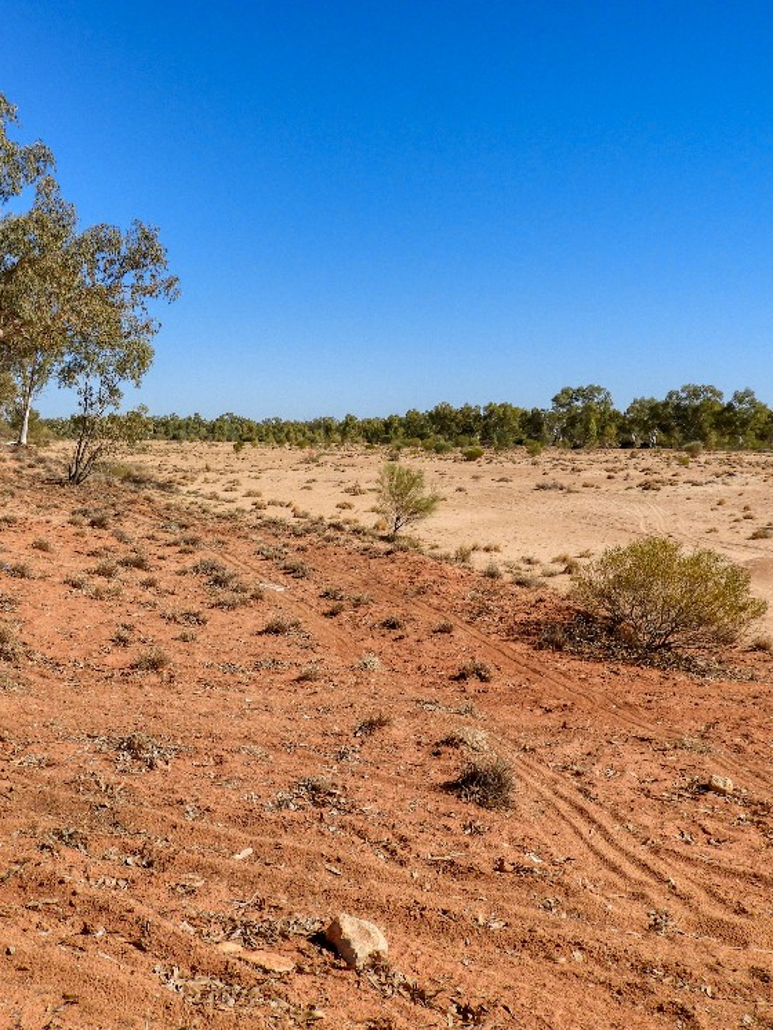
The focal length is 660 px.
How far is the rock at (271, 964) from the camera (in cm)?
382.0
